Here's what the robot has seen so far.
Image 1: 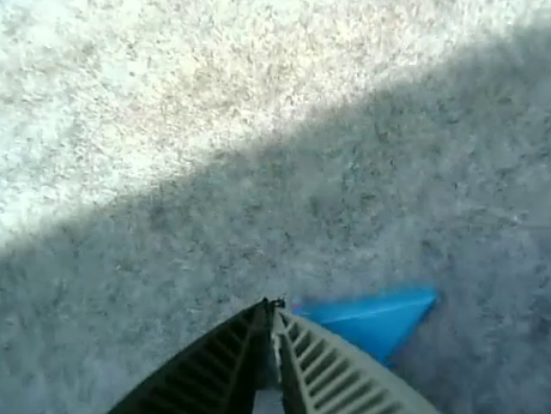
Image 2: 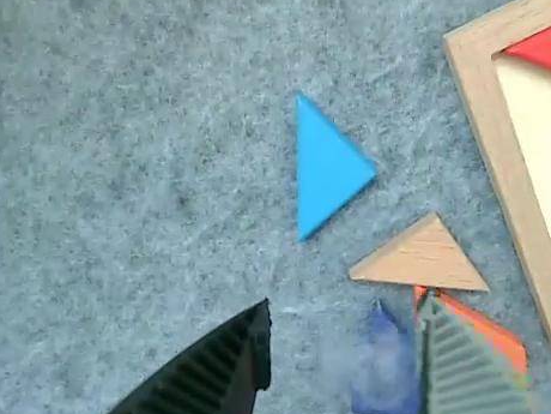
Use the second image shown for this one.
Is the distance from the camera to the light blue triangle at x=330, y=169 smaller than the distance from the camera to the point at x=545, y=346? yes
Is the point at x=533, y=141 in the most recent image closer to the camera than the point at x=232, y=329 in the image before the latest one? no
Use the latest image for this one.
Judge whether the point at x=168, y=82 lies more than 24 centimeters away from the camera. no
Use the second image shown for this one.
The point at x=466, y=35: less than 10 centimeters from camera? no
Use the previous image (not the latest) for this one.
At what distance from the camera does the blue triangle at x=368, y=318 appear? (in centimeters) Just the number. 13.1
